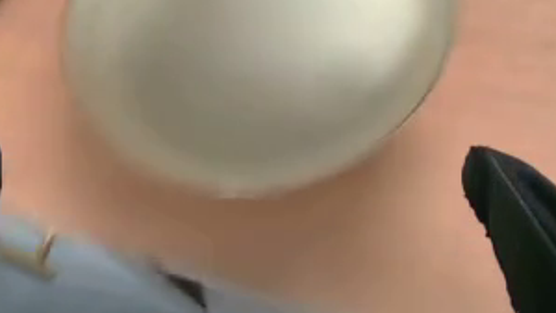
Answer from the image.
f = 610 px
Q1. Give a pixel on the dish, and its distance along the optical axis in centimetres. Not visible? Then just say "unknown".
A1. [262, 21], 26 cm

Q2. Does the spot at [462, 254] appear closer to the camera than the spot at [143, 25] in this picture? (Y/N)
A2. Y

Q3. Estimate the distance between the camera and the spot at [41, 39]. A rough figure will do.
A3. Approximately 26 cm.

